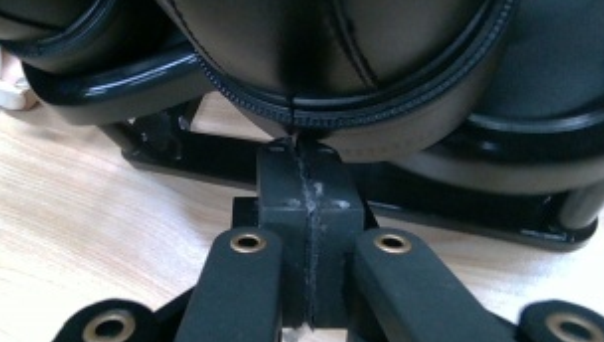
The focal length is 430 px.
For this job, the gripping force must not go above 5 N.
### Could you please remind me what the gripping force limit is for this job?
5 N

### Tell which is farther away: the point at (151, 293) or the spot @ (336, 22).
The point at (151, 293)

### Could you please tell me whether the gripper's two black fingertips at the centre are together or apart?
Together, with a thin seam between them

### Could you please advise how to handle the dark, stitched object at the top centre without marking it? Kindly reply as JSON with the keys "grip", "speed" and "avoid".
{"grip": "gentle", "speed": "slow", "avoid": "scraping the smooth surface or pulling at the stitching"}

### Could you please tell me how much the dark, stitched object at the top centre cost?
I'm sorry, but the photo doesn't show what it cost.

